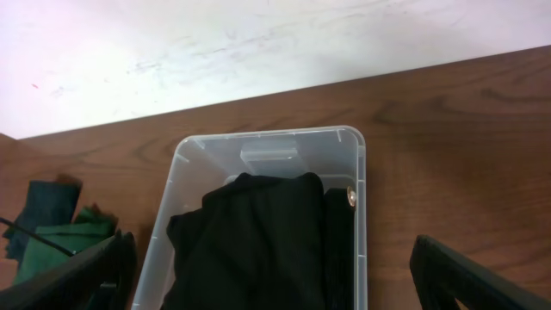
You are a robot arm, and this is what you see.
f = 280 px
Horizontally, the container at (x=322, y=151) is offset from the gripper to the right.
In this image, the depth of the container at (x=322, y=151) is roughly 39.8cm.
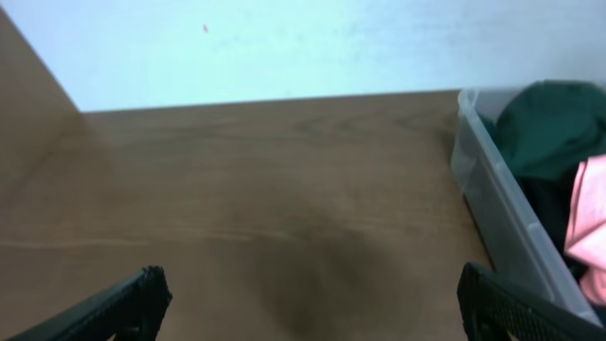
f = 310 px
Horizontally, the teal cloth at (x=550, y=129) is offset from the gripper to the right.
In this image, the depth of the container at (x=525, y=256) is roughly 30.8cm.
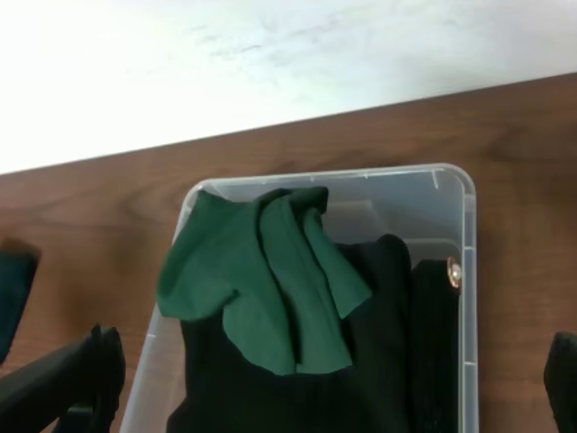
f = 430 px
Horizontally, the container at (x=409, y=201) is offset from the gripper to the right.
In this image, the depth of the green garment at (x=256, y=266) is roughly 32.9cm.
